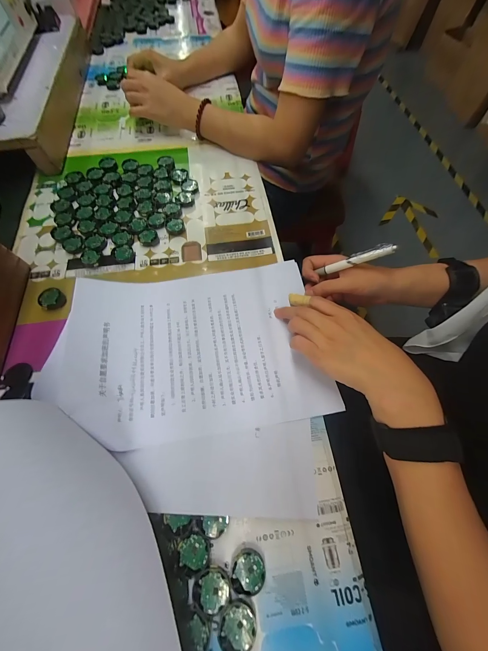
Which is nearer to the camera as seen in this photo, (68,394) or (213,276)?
(68,394)

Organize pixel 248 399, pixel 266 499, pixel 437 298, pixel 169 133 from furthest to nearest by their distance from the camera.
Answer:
pixel 169 133
pixel 437 298
pixel 248 399
pixel 266 499

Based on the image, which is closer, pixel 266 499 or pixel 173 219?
pixel 266 499

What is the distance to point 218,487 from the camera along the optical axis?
0.243 metres

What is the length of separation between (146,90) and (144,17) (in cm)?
56.1

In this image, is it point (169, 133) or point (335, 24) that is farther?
point (169, 133)

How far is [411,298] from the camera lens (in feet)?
1.092

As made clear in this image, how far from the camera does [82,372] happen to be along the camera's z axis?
0.266 metres

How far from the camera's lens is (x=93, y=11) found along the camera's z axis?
721mm

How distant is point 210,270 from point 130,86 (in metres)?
0.389

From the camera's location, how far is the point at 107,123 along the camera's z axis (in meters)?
0.519

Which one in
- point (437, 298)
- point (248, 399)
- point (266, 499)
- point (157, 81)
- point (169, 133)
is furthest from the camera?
point (169, 133)

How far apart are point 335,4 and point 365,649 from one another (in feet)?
2.239

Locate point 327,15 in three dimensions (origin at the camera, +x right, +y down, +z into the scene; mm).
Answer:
(109, -404, 328)

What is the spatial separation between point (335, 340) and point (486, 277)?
228 mm

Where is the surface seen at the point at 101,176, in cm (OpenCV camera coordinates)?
(-24.8, -26.0, 43.7)

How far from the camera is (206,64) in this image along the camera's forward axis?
0.571 m

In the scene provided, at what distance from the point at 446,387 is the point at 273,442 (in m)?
0.237

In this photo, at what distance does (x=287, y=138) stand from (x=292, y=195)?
24.4 cm

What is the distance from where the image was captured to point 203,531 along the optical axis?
0.227 meters

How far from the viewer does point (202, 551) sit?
0.734 feet

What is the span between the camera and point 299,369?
300 mm

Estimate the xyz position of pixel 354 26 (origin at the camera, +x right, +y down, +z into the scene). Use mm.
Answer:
(157, -422, 355)
